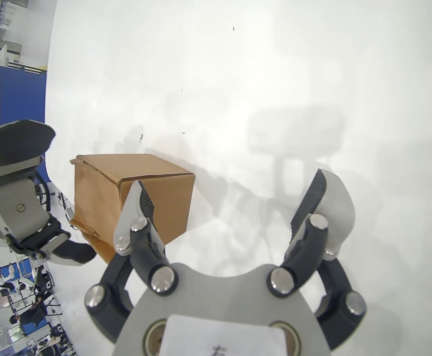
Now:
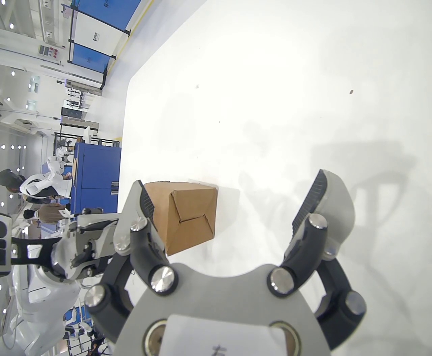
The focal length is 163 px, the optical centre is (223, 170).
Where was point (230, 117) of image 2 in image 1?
[260, 17]
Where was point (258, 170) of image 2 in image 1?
[305, 118]
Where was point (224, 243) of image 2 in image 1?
[223, 221]
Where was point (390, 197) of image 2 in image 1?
out of view
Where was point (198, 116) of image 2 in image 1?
[191, 14]
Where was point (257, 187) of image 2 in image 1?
[299, 145]
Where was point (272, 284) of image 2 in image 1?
on the gripper
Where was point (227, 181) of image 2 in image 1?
[239, 132]
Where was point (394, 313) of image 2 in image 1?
out of view
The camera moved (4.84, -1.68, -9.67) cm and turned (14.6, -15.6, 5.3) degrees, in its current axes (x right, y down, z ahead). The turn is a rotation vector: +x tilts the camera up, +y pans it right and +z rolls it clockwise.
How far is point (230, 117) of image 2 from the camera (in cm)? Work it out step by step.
Same point in image 1: (260, 17)
Lens distortion: too large to triangulate
Depth by eye ≈ 24.7 cm
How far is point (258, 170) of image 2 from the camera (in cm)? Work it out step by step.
Same point in image 1: (305, 118)
Lens distortion: small
Without the rotation = (305, 118) rotated by (-14.6, 15.6, -5.3) degrees = (359, 145)
Disparity in x = 359 − 258 = 101 px
Pixels from centre = 359 − 223 = 136 px
Depth = (focal length × move right − pixels from centre × move ahead) ÷ disparity = (163 × 4.84 − 136 × (-9.67)) ÷ 101 = (788.92 − (-1315.12)) ÷ 101 = 2104.04 ÷ 101 = 20.8 cm
